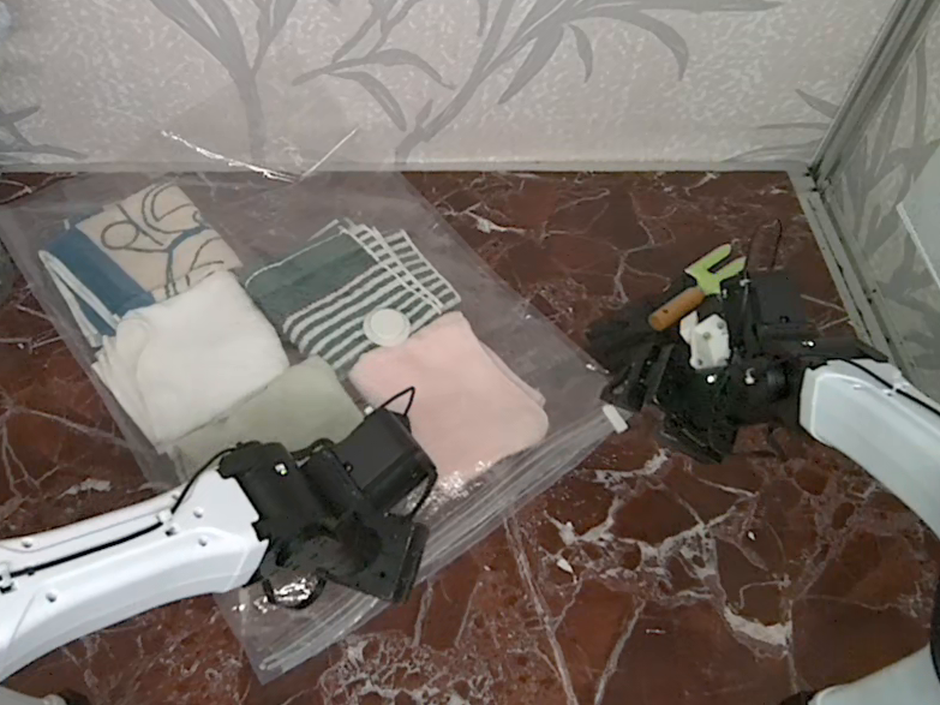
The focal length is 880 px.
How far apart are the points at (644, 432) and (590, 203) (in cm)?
34.6
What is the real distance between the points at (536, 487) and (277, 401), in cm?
28.7
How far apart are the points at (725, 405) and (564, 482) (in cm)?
22.4
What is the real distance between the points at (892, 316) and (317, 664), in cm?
84.1
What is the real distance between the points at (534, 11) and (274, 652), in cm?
77.5
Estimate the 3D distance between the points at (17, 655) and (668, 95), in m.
1.026
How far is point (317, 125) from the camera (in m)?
1.214
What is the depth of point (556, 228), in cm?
116.7
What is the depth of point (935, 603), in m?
0.493
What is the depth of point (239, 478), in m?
0.572
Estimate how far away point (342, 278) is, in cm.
106.8
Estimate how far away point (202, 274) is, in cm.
106.9
